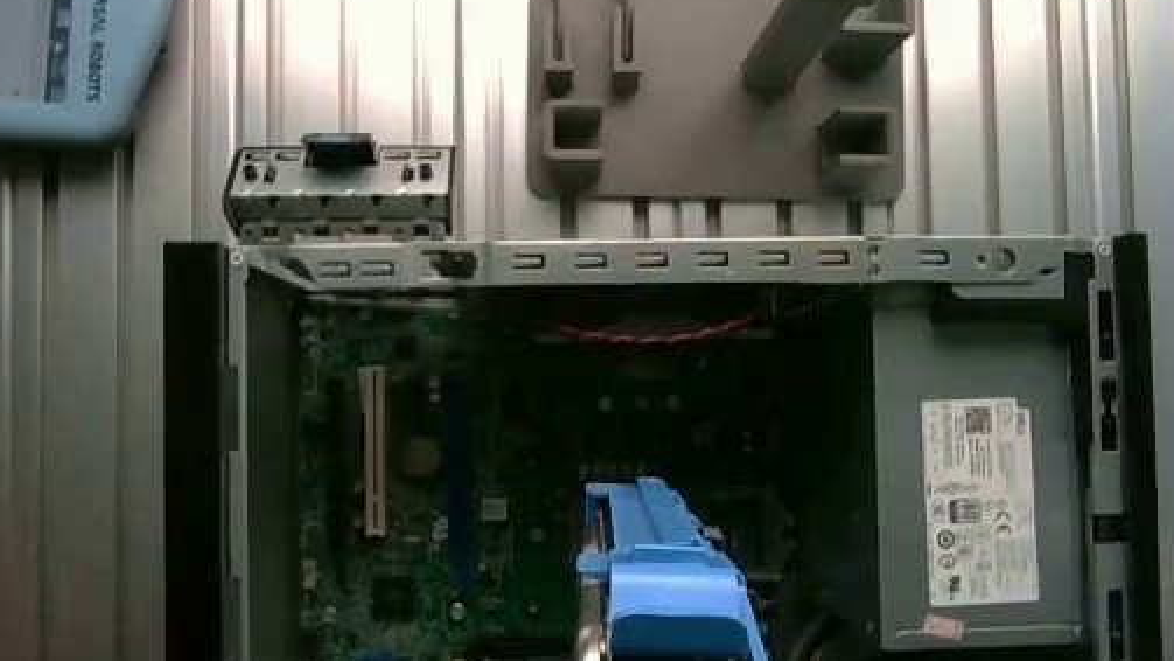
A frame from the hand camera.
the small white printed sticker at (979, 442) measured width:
4.2 cm
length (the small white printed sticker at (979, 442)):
7.7 cm
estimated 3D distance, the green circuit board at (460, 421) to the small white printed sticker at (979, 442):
25.0 cm
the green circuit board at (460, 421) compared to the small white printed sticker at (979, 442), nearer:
the small white printed sticker
